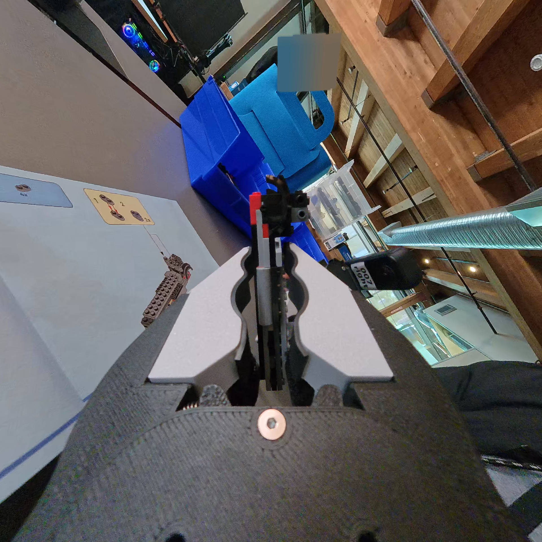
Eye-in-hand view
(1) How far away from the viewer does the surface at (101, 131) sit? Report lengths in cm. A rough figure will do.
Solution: 21 cm
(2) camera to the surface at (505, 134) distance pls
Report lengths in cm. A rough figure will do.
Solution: 277 cm
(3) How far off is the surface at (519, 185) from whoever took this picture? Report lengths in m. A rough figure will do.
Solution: 3.02 m
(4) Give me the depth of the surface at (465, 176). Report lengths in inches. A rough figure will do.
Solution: 129 in
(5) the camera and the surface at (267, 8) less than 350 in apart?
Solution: yes
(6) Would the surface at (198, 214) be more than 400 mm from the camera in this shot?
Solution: no
